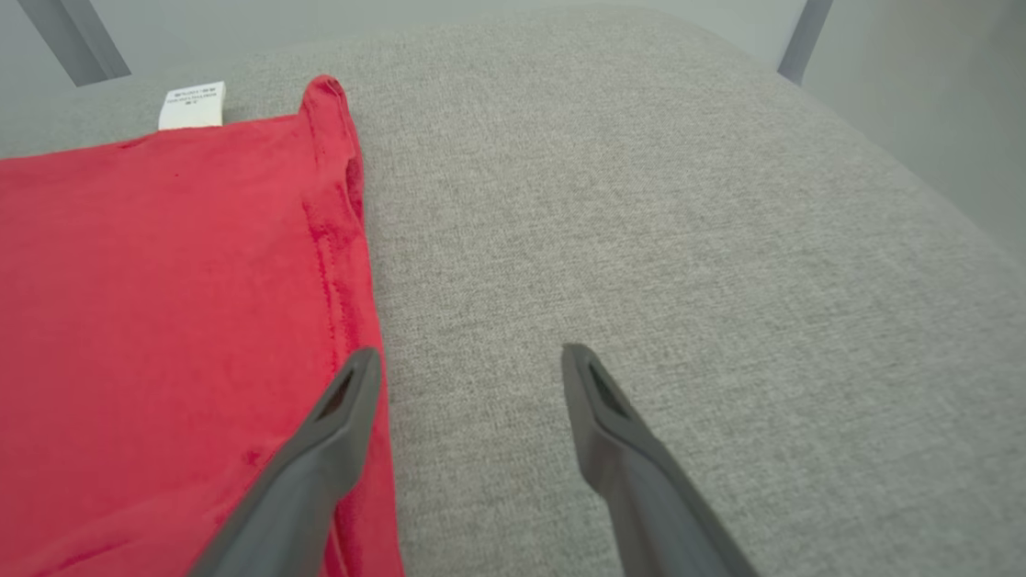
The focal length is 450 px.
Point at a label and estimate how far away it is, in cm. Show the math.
Position in the image: (193, 106)
Edges: (162, 108), (223, 103)
Size in pixels = √((223 - 162)² + (108 - 103)²) = 61 px
Actual size ≈ 2.8 cm
Distance = focal length × actual size / size in pixels = 450 × 2.8 / 61 = 20.7 cm
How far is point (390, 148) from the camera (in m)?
0.192
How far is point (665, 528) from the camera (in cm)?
6.4
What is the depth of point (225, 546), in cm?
6.2
